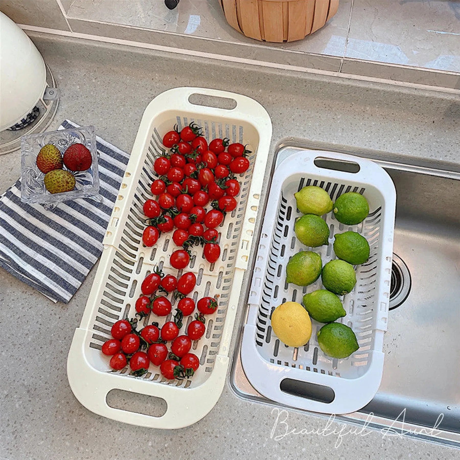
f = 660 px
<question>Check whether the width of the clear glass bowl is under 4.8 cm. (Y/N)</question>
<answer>N</answer>
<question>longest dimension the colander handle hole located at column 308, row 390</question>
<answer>7.8 cm end to end.</answer>
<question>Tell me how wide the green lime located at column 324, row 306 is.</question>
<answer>It's about 4.3 cm across.</answer>
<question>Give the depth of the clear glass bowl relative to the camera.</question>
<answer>94.3 cm from the camera.</answer>
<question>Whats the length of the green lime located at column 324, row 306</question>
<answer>Best guess, 6.1 cm.</answer>
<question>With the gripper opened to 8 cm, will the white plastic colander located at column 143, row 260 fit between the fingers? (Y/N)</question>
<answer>N</answer>
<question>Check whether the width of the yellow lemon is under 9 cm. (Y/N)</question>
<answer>Y</answer>
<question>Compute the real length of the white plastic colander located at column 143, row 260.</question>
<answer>close to 46.1 cm</answer>
